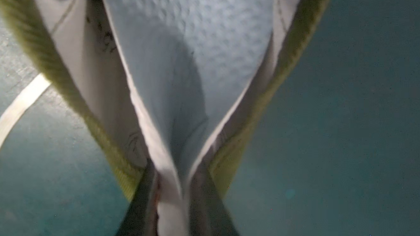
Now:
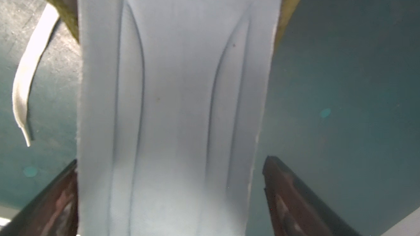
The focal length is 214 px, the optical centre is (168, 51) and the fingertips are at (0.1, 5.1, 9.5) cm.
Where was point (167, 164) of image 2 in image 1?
out of view
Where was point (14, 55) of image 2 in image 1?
out of view
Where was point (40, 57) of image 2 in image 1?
[18, 122]
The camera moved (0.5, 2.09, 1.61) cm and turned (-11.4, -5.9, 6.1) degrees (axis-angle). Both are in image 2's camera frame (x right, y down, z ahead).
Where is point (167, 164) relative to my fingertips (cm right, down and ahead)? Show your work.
Same point in image 1: out of view, so can't triangulate
Estimated depth ≈ 8.0 cm
Right of the camera ≈ -0.1 cm
Down from the camera ≈ 3.9 cm
From the fingertips = (right, down, depth) − fingertips = (-0.1, 3.9, 8.0) − (0.1, 5.1, 9.5) = (-0.2, -1.2, -1.5) cm
Is that point where the fingertips would close? maybe
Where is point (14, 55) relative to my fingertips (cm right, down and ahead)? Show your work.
Same point in image 1: out of view, so can't triangulate
Estimated depth ≈ 14.7 cm
Right of the camera = (x − centre x) × depth ÷ focal length = (14 − 168) × 14.7 ÷ 214 = -10.6 cm
Down from the camera = (y − centre y) × depth ÷ focal length = (55 − 51) × 14.7 ÷ 214 = 0.3 cm
From the fingertips = (right, down, depth) − fingertips = (-10.6, 0.3, 14.7) − (0.1, 5.1, 9.5) = (-10.7, -4.8, 5.2) cm
Is that point where the fingertips would close? no
